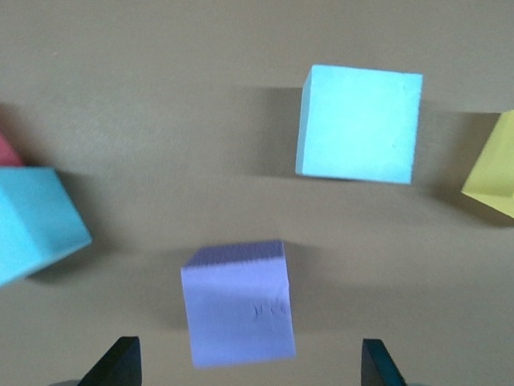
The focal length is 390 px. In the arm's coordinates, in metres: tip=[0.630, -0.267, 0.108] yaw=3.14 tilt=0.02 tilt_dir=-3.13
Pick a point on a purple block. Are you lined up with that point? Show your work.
Purple block: at (239, 304)
Going straight down, the gripper lands at: (254, 316)
Offset right in the picture ≈ -0.009 m
Offset up in the picture ≈ 0.008 m
Picture right, in the arm's axes = (cos(yaw), sin(yaw)) = (cos(3.14), sin(3.14)) = (-1.000, 0.002)
Picture up, in the arm's axes = (-sin(yaw), cos(yaw)) = (-0.002, -1.000)
Move = offset right × picture right + offset up × picture up = -0.009 × (-1.000, 0.002) + 0.008 × (-0.002, -1.000) = (0.009, -0.008) m
Goal = tip + move = (0.630, -0.267) + (0.009, -0.008) = (0.639, -0.275) m
Distance to move = √(0.009² + (-0.008)²) = 0.012 m
Lined up (within 0.02 m)? 0.012 < 0.02, so yes
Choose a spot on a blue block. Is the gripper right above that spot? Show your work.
Blue block: at (4, 231)
Going straight down, the gripper lands at: (254, 316)
Offset right in the picture ≈ -0.139 m
Offset up in the picture ≈ 0.052 m
Picture right, in the arm's axes = (cos(yaw), sin(yaw)) = (cos(3.14), sin(3.14)) = (-1.000, 0.002)
Picture up, in the arm's axes = (-sin(yaw), cos(yaw)) = (-0.002, -1.000)
Move = offset right × picture right + offset up × picture up = -0.139 × (-1.000, 0.002) + 0.052 × (-0.002, -1.000) = (0.139, -0.052) m
Goal = tip + move = (0.630, -0.267) + (0.139, -0.052) = (0.769, -0.319) m
Distance to move = √(0.139² + (-0.052)²) = 0.148 m
Lined up (within 0.02 m)? 0.148 ≥ 0.02, so no
